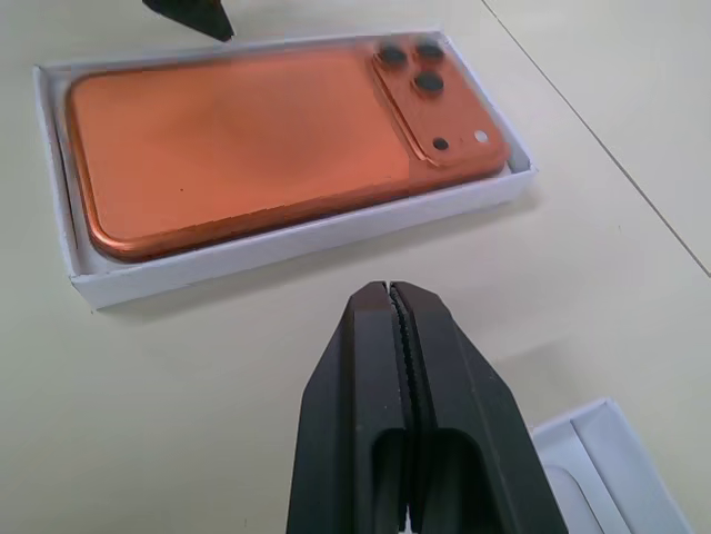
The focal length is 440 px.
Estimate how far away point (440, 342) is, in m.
0.072
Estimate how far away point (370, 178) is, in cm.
17.0
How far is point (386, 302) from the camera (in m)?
0.084
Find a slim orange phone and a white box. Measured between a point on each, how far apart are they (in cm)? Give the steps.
Slim orange phone: pixel (179, 178), depth: about 15.3 cm
White box: pixel (107, 283), depth: about 13.7 cm
Difference in the image plane: about 4.0 cm
Depth difference = 15.3 - 13.7 = 1.6 cm
Distance = sqrt(difference in the image plane^2 + depth difference^2) = sqrt(4.0^2 + 1.6^2) = 4.3 cm
